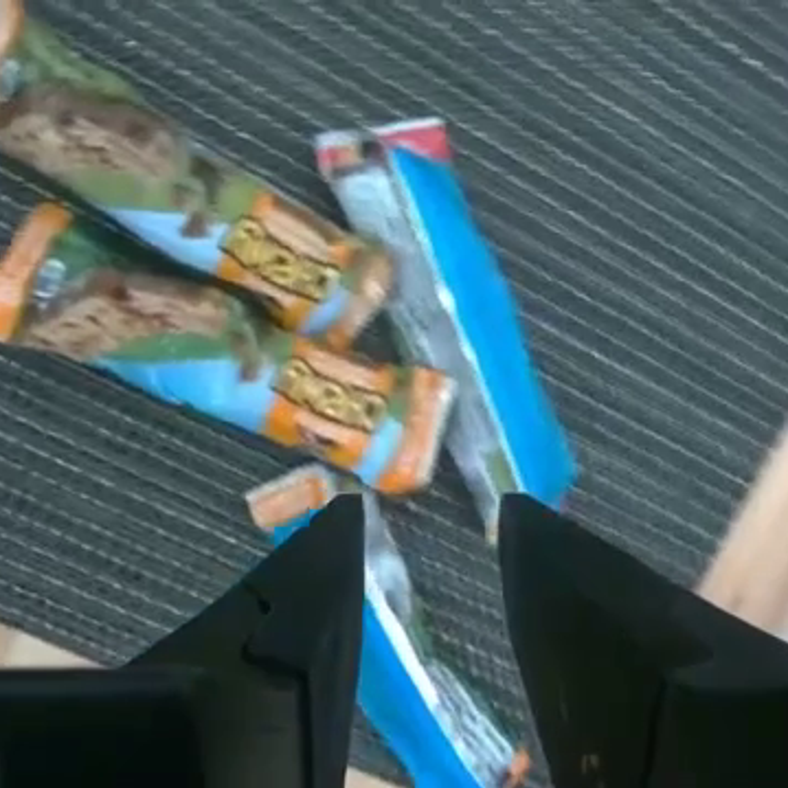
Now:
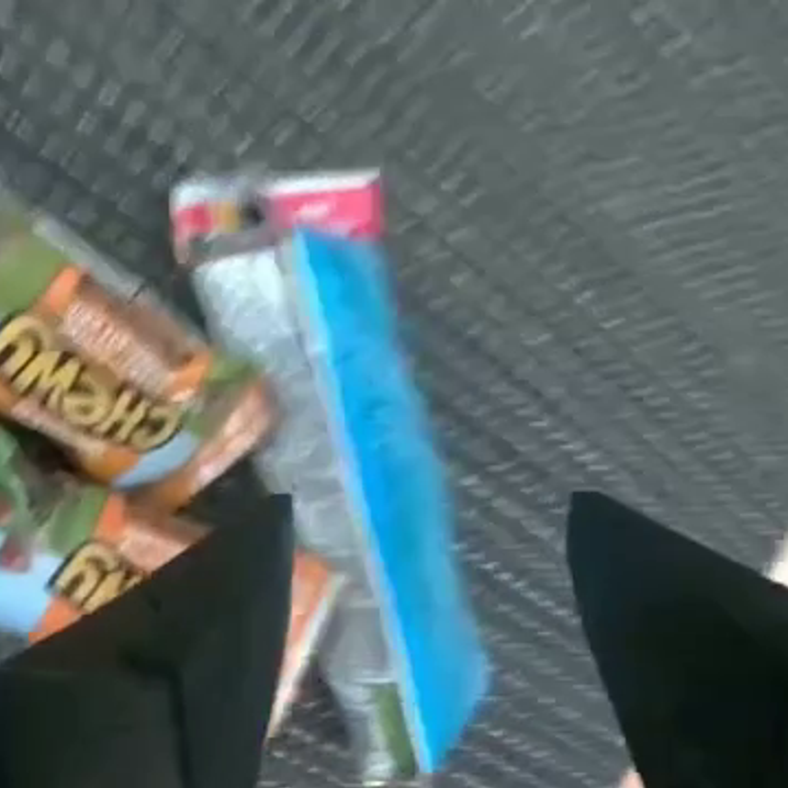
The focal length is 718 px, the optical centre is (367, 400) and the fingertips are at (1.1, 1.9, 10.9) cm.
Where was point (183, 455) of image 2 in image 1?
[342, 308]
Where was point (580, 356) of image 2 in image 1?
[613, 226]
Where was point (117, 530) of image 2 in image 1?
[307, 350]
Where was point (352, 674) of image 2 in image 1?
[471, 446]
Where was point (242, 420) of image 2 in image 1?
[377, 281]
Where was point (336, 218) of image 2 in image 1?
[421, 148]
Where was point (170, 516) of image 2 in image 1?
[339, 351]
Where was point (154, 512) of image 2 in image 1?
[328, 347]
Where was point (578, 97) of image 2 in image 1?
[579, 44]
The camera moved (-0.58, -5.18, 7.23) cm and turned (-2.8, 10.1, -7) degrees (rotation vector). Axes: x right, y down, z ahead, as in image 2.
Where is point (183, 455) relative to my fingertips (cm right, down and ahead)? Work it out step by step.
Same point in image 1: (342, 308)
Lens distortion: small
Without the rotation = (342, 308) rotated by (2.8, -10.1, 7) degrees = (227, 259)
Parallax in y = 259 − 455 = -196 px
Pixels from centre = 259 − 400 = -141 px
Depth = (focal length × move down − pixels from centre × move ahead) / parallax = (718 × (-5.18) − (-141) × 7.23) / (-196) = (-3719.24 − (-1019.43)) / (-196) = -2699.81 / (-196) = 13.8 cm
Right of the camera = (x − centre x) × depth / focal length = (183 − 367) × 13.8 / 718 = -3.5 cm
Down from the camera = (y − centre y) × depth / focal length = (455 − 400) × 13.8 / 718 = 1.1 cm
Offset = (right, down, depth) − fingertips = (-3.5, 1.1, 13.8) − (1.1, 1.9, 10.9) = (-4.6, -0.8, 2.9) cm
Between the fingers? no
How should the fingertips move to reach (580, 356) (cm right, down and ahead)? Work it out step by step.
Same point in image 1: (613, 226)
Lens distortion: small
Without the rotation = (613, 226) rotated by (2.8, -10.1, 7) degrees = (501, 220)
Parallax in y = 220 − 356 = -136 px
Pixels from centre = 220 − 400 = -180 px
Depth = (focal length × move down − pixels from centre × move ahead) / parallax = (718 × (-5.18) − (-180) × 7.23) / (-136) = (-3719.24 − (-1301.4)) / (-136) = -2417.84 / (-136) = 17.8 cm
Right of the camera = (x − centre x) × depth / focal length = (580 − 367) × 17.8 / 718 = 5.3 cm
Down from the camera = (y − centre y) × depth / focal length = (356 − 400) × 17.8 / 718 = -1.1 cm
Offset = (right, down, depth) − fingertips = (5.3, -1.1, 17.8) − (1.1, 1.9, 10.9) = (4.2, -3.0, 6.9) cm
Between the fingers? no
